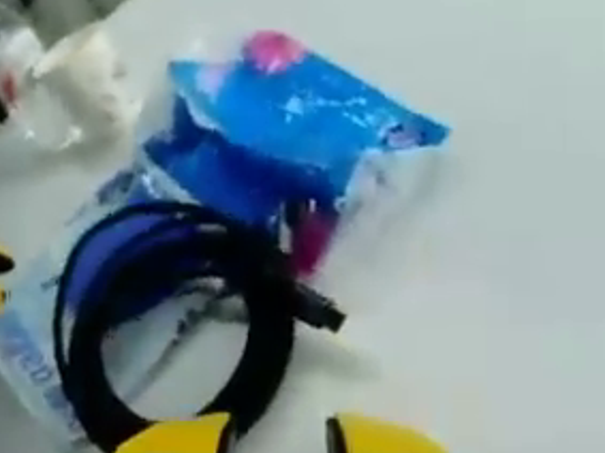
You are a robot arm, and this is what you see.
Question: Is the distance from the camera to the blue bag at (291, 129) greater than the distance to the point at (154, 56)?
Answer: Nope.

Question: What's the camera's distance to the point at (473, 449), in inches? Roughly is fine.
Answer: 5 in.

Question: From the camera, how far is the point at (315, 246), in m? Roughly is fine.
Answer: 0.17 m.

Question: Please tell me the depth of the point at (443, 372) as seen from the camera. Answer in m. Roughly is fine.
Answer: 0.14 m.

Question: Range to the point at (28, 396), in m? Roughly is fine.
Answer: 0.17 m.

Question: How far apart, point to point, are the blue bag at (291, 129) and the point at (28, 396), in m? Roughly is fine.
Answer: 0.17 m.

